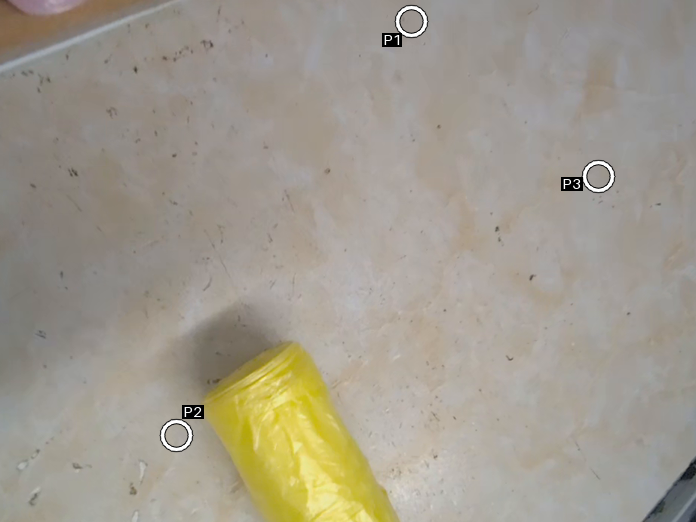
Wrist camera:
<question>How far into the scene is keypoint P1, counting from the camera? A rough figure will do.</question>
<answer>378 millimeters</answer>
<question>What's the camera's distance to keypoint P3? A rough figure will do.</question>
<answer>439 millimeters</answer>
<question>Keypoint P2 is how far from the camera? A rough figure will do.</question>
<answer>268 millimeters</answer>
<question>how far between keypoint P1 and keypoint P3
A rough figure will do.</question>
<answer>196 millimeters</answer>
